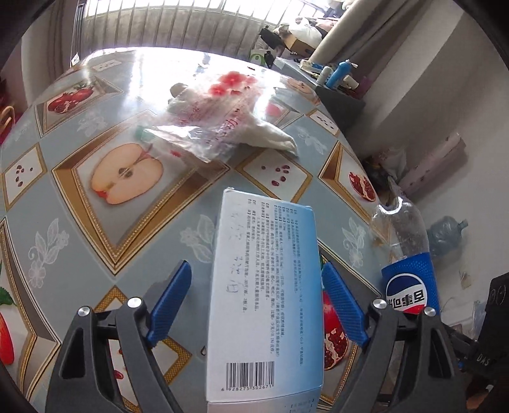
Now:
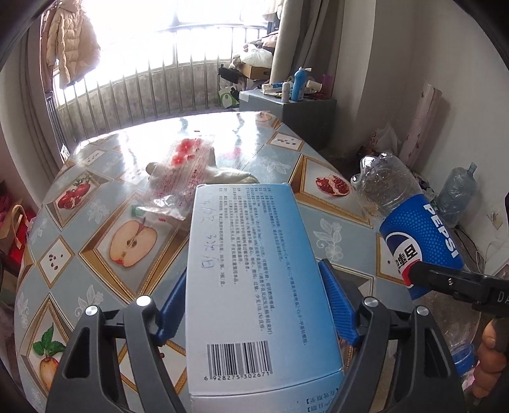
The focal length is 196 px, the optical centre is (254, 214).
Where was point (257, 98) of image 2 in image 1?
[292, 69]
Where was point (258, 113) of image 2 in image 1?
[299, 83]
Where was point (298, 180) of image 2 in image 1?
[334, 166]
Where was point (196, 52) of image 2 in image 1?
[246, 6]
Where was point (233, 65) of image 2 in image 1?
[277, 31]
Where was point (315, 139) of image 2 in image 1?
hidden
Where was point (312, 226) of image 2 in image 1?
[341, 222]
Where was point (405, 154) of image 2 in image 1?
[407, 181]
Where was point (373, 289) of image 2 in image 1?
hidden
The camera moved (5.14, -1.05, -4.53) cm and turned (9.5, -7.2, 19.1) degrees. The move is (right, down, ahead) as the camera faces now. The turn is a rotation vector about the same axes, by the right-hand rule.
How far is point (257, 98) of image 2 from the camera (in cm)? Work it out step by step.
In image 1: (292, 69)
Lens distortion: too large to triangulate
Depth ≈ 92.4 cm
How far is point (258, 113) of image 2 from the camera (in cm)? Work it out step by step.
In image 1: (299, 83)
Lens distortion: too large to triangulate
Depth ≈ 48.8 cm
